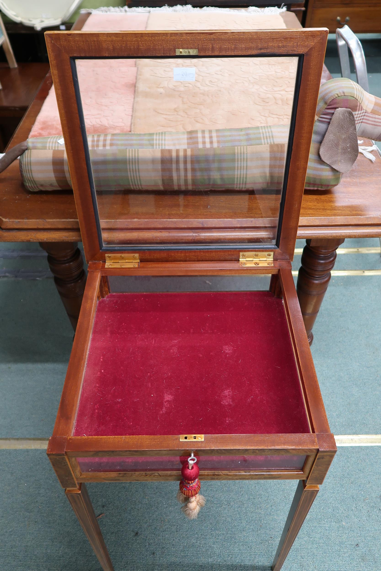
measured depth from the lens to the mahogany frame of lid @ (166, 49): 1.089 metres
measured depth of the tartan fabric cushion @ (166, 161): 1.335 metres
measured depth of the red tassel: 1.128 metres
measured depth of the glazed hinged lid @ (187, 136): 1.330 metres
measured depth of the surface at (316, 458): 1.082 metres
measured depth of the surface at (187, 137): 1.331 metres
